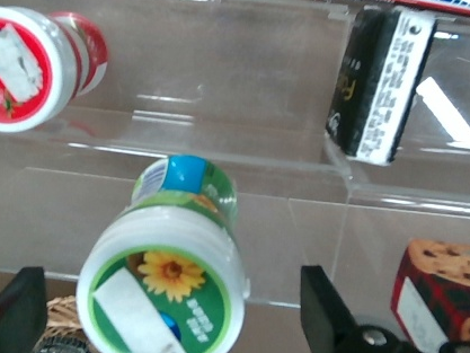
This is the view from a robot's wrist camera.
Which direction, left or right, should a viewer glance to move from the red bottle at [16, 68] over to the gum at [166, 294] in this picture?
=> right
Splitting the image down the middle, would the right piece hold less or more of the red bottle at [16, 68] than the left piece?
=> less
